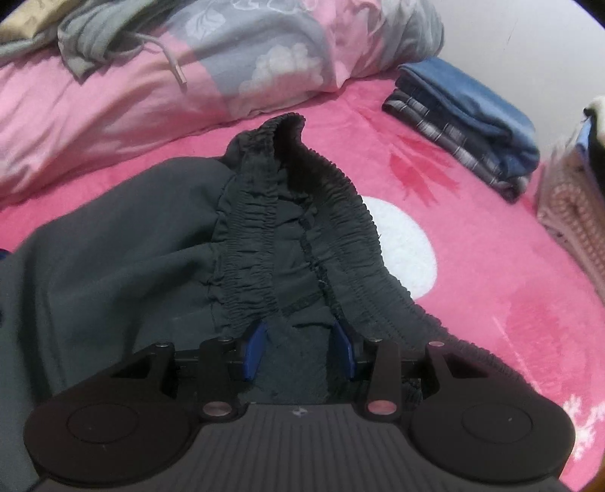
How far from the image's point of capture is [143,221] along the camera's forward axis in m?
0.154

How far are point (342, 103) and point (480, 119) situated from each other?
18.8 centimetres

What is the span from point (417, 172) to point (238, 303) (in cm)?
24.3

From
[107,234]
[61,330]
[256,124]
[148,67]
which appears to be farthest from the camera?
[256,124]

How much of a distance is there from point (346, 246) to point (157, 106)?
0.213 meters

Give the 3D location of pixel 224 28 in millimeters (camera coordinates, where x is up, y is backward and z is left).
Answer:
(231, -203, 74)

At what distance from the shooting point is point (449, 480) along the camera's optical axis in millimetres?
34

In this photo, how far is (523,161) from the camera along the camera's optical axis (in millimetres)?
272

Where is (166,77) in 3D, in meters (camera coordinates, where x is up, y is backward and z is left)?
(0.169, -0.199, 0.122)

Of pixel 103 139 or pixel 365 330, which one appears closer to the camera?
pixel 365 330

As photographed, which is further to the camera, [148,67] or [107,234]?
[148,67]

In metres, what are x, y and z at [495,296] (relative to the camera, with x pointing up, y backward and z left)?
(-0.031, -0.202, -0.170)

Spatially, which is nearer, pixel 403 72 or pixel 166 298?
pixel 166 298

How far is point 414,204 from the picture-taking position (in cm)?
24.9

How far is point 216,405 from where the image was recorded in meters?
0.057

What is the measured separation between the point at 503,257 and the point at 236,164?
260 millimetres

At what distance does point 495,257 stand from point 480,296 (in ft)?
0.195

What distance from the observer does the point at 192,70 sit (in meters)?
0.209

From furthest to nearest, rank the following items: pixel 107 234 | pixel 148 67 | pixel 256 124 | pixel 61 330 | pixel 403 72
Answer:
pixel 403 72 > pixel 256 124 > pixel 148 67 > pixel 107 234 > pixel 61 330

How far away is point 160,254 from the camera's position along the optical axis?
13.9 cm

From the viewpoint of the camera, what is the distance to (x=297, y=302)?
0.150 meters

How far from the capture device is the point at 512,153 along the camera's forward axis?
27.5 cm

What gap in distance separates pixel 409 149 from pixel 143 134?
0.958 ft
